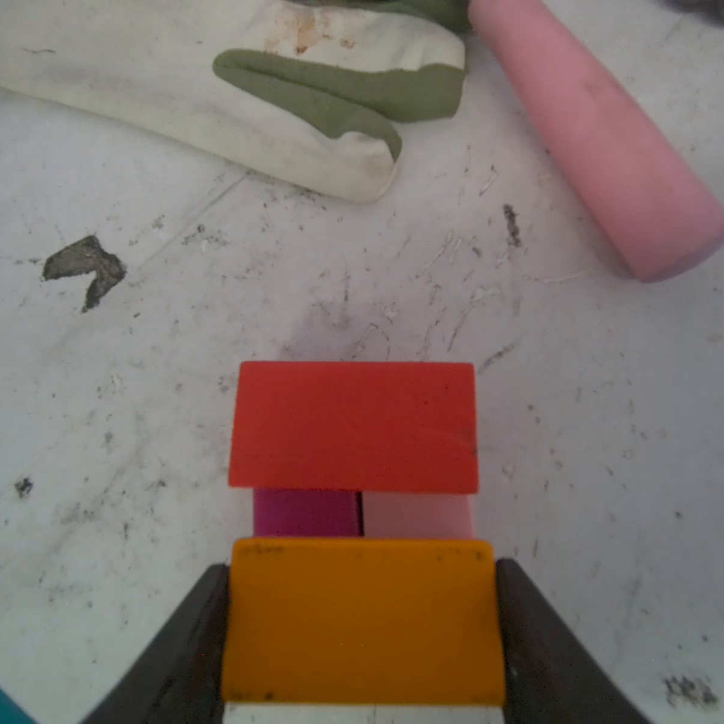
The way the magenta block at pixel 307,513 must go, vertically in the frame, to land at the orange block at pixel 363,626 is down.
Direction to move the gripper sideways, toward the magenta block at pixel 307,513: left.
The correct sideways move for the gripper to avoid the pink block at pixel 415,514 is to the left.
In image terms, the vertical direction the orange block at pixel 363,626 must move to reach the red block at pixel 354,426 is up.
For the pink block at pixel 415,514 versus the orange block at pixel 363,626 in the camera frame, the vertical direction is up.
